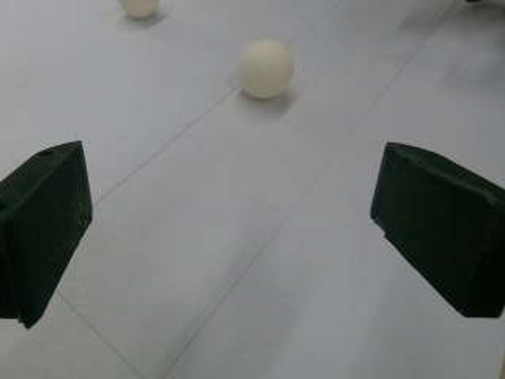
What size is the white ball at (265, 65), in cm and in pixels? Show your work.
Actual span ~ 3.9 cm
Endpoints: (265, 40), (265, 98)
Apparent span = 98 - 40 = 58 px
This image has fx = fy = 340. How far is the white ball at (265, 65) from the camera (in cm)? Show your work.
Depth = focal length * actual span / apparent span = 340 * 3.9 / 58 = 22.9 cm
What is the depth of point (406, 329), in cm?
15.0
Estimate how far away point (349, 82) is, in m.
0.27
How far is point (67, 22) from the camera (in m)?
0.33
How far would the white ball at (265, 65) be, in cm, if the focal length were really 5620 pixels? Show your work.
Depth = focal length * actual span / apparent span = 5620 * 3.9 / 58 = 377.9 cm
